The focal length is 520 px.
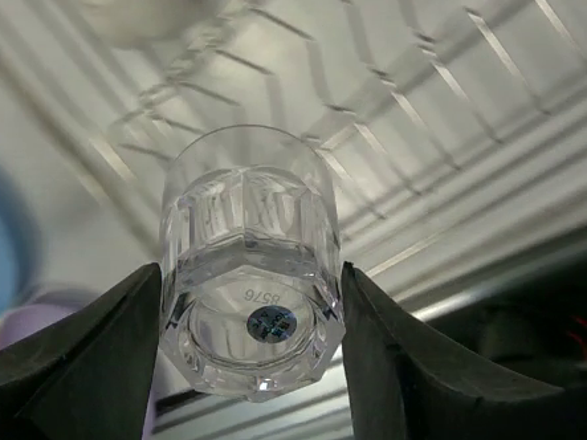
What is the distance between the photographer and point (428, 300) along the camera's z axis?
1.332 ft

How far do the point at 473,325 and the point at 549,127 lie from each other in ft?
0.51

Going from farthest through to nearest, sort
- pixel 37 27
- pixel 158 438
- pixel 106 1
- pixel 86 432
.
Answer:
pixel 158 438, pixel 37 27, pixel 106 1, pixel 86 432

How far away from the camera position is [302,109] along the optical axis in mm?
374

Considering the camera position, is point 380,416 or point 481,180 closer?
point 380,416

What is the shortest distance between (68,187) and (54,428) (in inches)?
17.23

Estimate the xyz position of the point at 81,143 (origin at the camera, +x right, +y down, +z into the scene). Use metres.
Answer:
(-0.187, -0.067, 0.447)

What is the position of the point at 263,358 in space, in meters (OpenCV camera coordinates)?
(-0.008, 0.038, 0.142)

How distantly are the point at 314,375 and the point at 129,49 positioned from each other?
33.5 cm

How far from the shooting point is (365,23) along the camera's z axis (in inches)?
13.34

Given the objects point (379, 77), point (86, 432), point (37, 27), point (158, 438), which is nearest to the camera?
point (86, 432)

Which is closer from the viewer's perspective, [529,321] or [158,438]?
[529,321]

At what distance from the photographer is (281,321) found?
0.14m

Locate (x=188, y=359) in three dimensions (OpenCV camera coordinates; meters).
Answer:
(-0.029, 0.038, 0.141)

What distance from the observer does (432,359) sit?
0.275 feet

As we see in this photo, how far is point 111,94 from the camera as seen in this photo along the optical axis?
0.42 meters

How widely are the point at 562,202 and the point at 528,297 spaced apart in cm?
7.3

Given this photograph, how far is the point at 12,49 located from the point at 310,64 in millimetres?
265

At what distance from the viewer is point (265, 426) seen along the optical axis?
0.51m

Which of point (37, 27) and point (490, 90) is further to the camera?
point (37, 27)

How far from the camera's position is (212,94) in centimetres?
39.1

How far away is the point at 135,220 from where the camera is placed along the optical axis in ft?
1.52

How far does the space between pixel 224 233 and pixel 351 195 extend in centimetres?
26.1
